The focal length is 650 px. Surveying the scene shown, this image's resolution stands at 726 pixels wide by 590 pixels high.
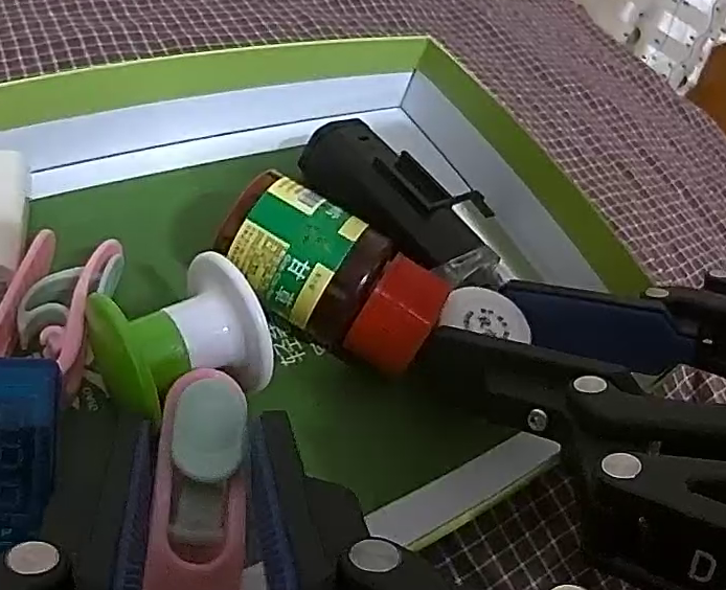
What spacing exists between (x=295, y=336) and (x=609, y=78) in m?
0.303

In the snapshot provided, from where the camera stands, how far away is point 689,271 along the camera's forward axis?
26.6cm

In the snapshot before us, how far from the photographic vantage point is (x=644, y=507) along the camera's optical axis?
8.8cm

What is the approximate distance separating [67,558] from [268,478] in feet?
0.116

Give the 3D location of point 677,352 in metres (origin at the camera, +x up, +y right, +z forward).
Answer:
(-0.015, 0.081, 0.149)

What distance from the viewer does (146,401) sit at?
12.0 centimetres

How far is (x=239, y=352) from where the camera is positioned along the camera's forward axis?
13.5cm

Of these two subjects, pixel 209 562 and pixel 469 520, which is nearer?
pixel 209 562

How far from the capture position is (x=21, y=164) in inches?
5.86

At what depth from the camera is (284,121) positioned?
0.216 meters

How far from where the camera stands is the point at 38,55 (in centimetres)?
20.8

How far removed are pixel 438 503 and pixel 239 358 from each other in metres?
0.064

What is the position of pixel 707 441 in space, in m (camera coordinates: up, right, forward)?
(-0.026, 0.063, 0.102)

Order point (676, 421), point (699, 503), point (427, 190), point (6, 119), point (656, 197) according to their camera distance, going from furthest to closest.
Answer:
point (656, 197)
point (427, 190)
point (6, 119)
point (676, 421)
point (699, 503)

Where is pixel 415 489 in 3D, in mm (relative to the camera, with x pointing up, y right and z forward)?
(-48, 15, 156)

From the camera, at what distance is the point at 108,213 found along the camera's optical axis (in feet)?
0.563

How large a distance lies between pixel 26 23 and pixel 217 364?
7.15 inches

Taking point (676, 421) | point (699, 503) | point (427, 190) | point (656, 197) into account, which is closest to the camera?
point (699, 503)

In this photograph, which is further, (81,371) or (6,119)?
(6,119)

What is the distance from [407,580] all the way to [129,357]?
0.230ft

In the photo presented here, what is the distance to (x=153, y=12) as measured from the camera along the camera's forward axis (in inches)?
9.85

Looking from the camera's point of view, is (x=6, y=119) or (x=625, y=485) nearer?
(x=625, y=485)

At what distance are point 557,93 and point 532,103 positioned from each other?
30mm
